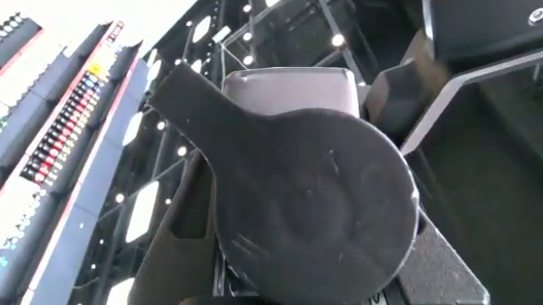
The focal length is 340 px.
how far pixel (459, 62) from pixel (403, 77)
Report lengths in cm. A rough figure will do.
4 centimetres
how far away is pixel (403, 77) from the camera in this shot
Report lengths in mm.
261 millimetres
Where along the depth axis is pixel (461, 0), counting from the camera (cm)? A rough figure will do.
21 centimetres
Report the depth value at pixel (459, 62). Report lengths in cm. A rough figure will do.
23 centimetres
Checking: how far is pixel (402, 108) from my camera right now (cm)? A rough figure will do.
26 centimetres
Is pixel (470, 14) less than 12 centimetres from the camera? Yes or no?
no
